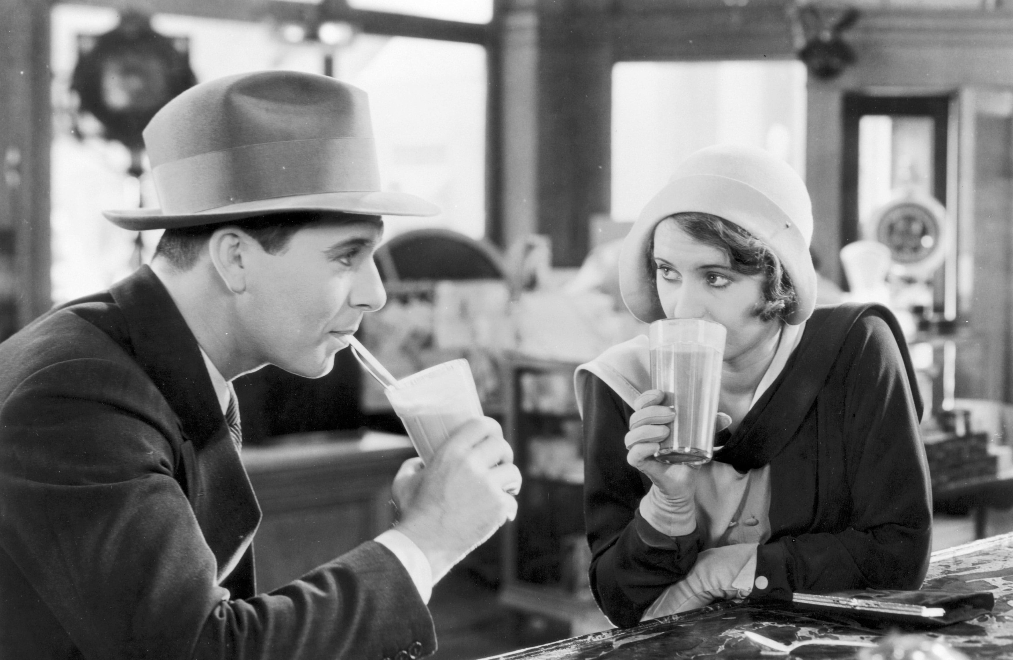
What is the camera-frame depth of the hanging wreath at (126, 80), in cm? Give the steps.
Opposite edges: (185, 49), (107, 138)
Physical size across the view ≈ 20.9 cm
Apparent size = √((185 - 107)² + (138 - 49)²) = 118 px
Focal length ≈ 2270 px
Distance from the camera = focal length × physical size / apparent size = 2270 × 20.9 / 118 = 402.1 cm
